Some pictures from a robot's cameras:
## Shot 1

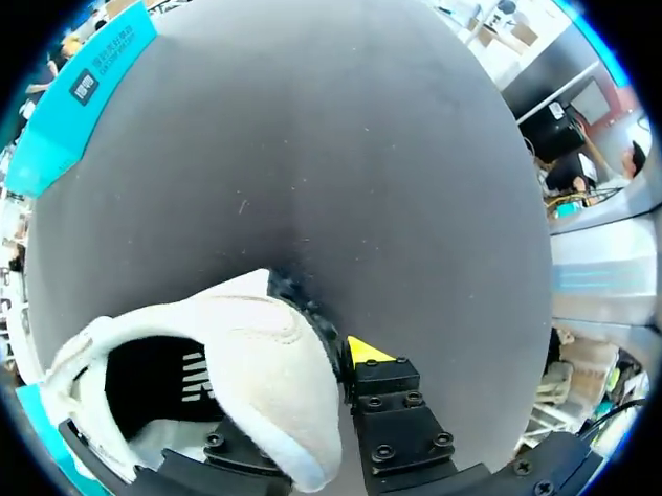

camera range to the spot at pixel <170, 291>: 13.9 centimeters
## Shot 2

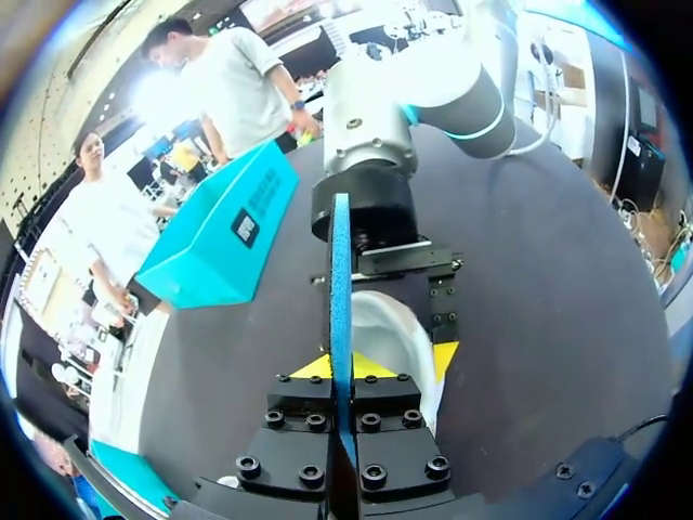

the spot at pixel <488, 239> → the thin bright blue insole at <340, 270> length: 24.6 centimeters
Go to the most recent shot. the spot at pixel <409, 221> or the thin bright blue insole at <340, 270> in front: the thin bright blue insole at <340, 270>
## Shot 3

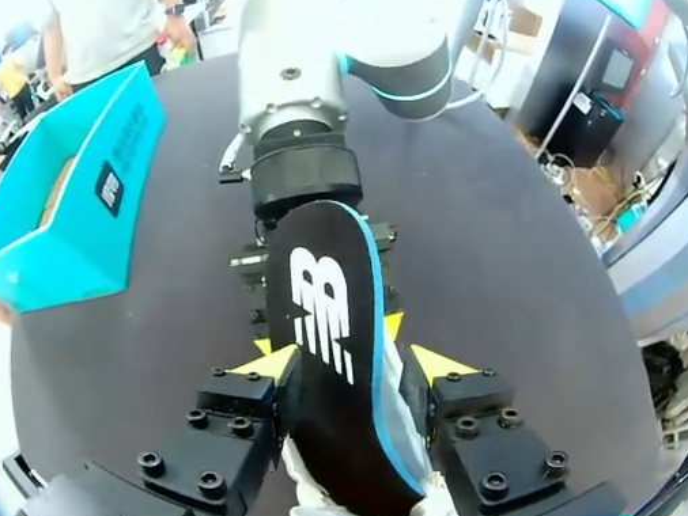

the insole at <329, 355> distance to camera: 11.7 centimeters
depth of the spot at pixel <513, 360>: 25.1 centimeters
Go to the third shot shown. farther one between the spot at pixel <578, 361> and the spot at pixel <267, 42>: the spot at pixel <578, 361>
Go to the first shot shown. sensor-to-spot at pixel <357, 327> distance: 14.9 centimeters
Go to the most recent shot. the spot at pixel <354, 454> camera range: 9.9 centimeters
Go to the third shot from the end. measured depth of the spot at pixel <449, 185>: 17.1 centimeters
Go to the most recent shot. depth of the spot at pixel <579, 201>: 138.3 centimeters
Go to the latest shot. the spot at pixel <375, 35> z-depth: 19.7 centimeters
